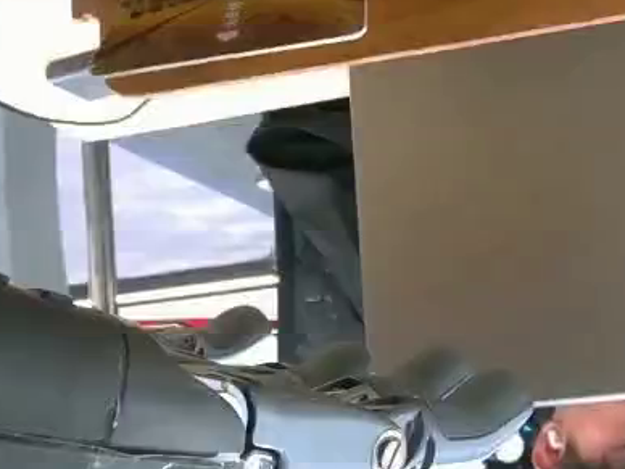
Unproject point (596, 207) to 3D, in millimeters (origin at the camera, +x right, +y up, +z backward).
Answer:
(120, 12, -287)

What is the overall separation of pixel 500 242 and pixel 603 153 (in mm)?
62

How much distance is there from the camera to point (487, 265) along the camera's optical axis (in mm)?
289

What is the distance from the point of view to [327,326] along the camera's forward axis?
1044mm

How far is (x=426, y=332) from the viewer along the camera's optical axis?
11.15 inches

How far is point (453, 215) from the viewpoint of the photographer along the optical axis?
302 mm

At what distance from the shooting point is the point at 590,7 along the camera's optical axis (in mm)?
158

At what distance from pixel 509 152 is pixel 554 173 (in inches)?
0.87

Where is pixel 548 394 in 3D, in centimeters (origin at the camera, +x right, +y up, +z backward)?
(8.9, -6.0, -26.2)

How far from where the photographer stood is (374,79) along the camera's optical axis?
13.47 inches

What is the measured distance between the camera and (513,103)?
31.8 cm

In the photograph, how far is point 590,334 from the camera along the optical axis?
0.876 ft

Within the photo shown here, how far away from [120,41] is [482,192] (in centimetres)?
20.1

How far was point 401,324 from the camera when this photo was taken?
287 mm

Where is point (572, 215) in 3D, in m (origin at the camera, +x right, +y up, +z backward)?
(0.110, 0.008, -0.289)
